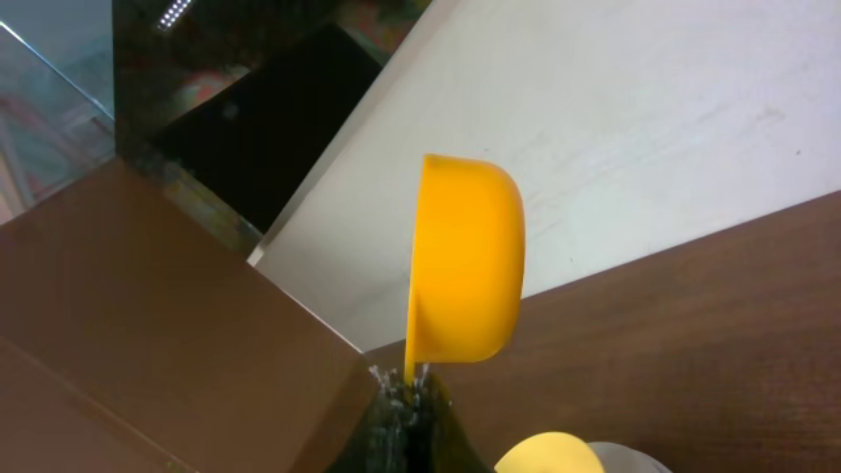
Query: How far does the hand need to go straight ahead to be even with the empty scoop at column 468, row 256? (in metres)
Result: 0.019 m
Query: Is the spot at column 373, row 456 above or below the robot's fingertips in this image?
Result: below
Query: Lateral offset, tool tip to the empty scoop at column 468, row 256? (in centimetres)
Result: 1.2 cm to the right
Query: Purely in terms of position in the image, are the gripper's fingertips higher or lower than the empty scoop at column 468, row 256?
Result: lower
